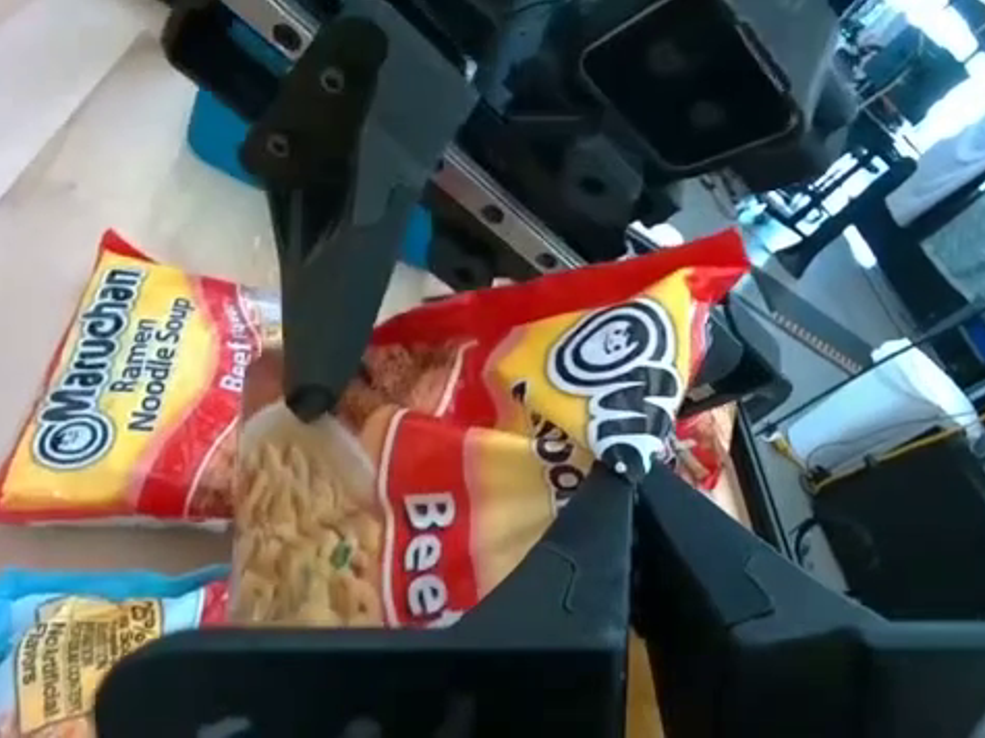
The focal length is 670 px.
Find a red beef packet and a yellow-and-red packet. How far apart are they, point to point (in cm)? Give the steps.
Red beef packet: pixel (536, 438), depth ≈ 11.4 cm
Yellow-and-red packet: pixel (110, 407), depth ≈ 24.0 cm
Difference in the image plane ≈ 16.0 cm
Depth difference = 24.0 - 11.4 = 12.6 cm
Distance = sqrt(difference in the image plane^2 + depth difference^2) = sqrt(16.0^2 + 12.6^2) = 20.4 cm
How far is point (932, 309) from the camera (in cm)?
509.1
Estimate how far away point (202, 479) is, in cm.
24.0
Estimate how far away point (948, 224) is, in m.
5.024
